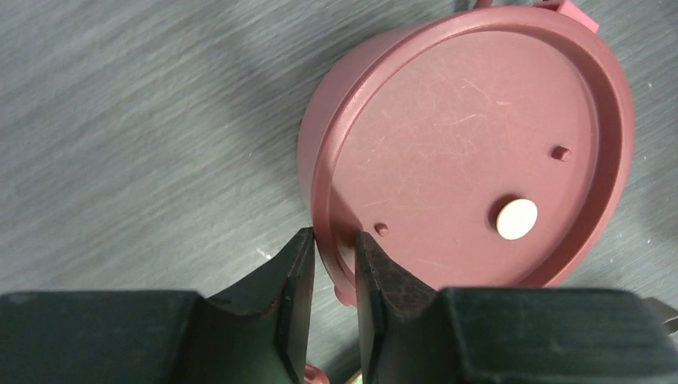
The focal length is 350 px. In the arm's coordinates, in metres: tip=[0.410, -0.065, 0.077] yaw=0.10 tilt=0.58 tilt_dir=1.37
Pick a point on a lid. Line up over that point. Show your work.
Lid: pixel (484, 120)
Spot straight below the gripper: (333, 235)
Error right in the picture ≈ 0.063 m
Error up in the picture ≈ 0.048 m
Picture right, in the arm's axes = (cos(yaw), sin(yaw)) = (cos(0.10), sin(0.10)) = (0.995, 0.100)
Picture up, in the arm's axes = (-sin(yaw), cos(yaw)) = (-0.100, 0.995)
Move = error right × picture right + error up × picture up = 0.063 × (0.995, 0.100) + 0.048 × (-0.100, 0.995) = (0.058, 0.054) m
Target = tip + move = (0.410, -0.065) + (0.058, 0.054) = (0.468, -0.011) m
Length of the move = √(0.058² + 0.054²) = 0.079 m
Lined up before moving (within 0.02 m)? 0.079 ≥ 0.02, so no
